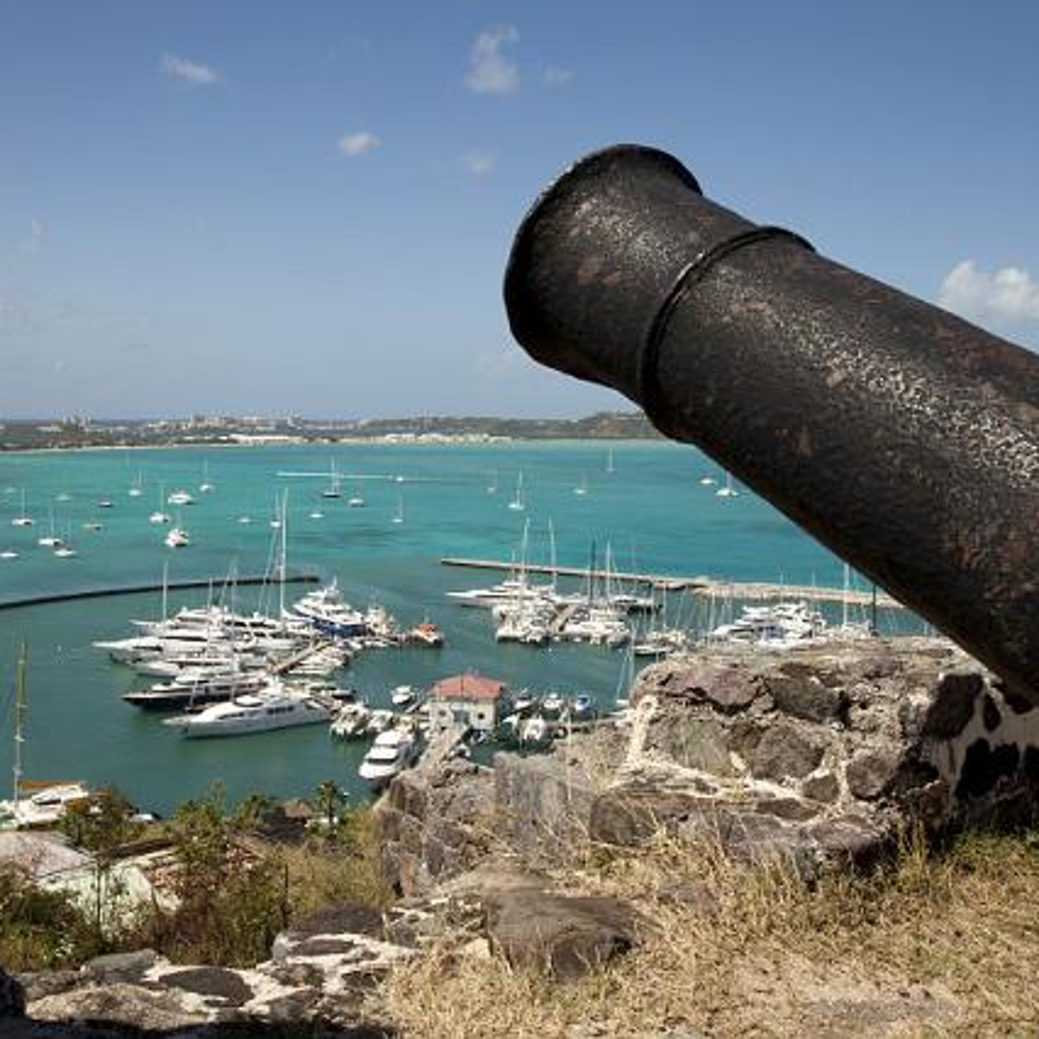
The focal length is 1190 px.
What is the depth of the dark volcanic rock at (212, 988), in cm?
358.6
